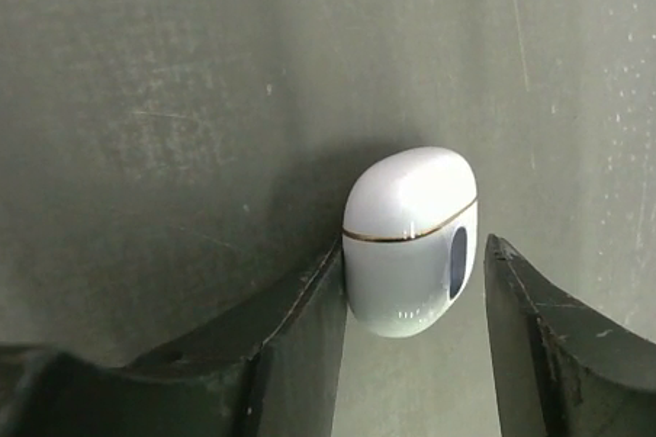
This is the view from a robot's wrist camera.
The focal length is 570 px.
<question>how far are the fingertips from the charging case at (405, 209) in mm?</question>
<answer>19 millimeters.</answer>
